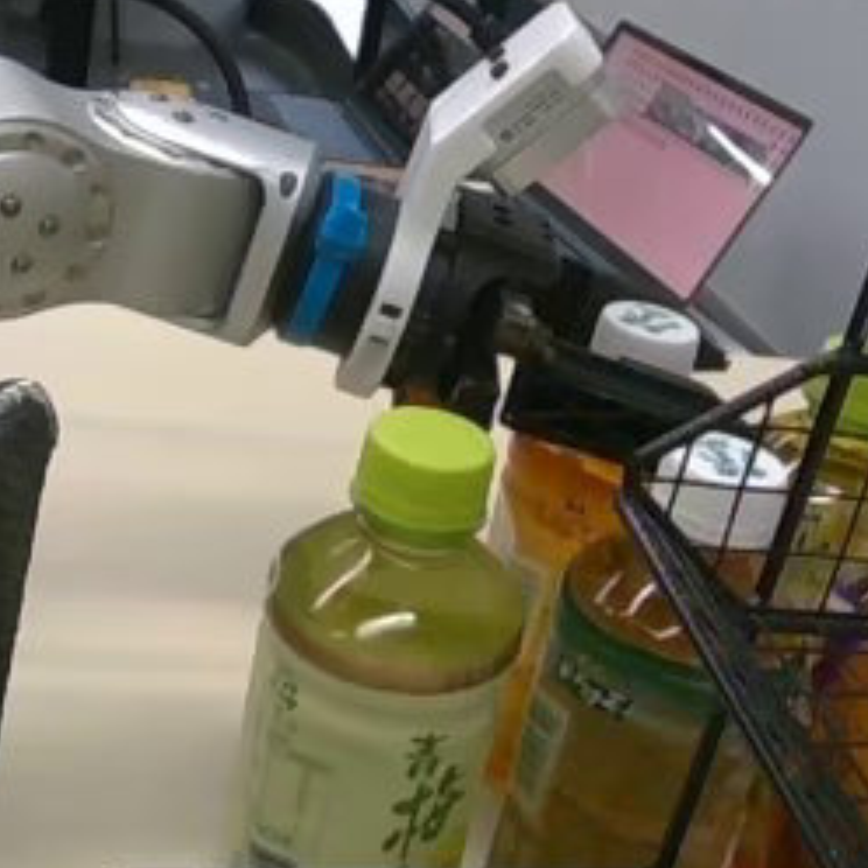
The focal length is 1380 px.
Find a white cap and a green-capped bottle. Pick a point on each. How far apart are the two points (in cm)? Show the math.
White cap: at (645, 334), depth ≈ 37.7 cm
Green-capped bottle: at (390, 621), depth ≈ 30.4 cm
Difference across the image ≈ 9.2 cm
Depth difference = 37.7 - 30.4 = 7.3 cm
Straight-line distance = √(difference across the image² + depth difference²) = √(9.2² + 7.3²) = 11.7 cm
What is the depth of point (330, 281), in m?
0.355
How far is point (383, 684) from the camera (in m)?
0.301
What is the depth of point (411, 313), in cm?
35.6
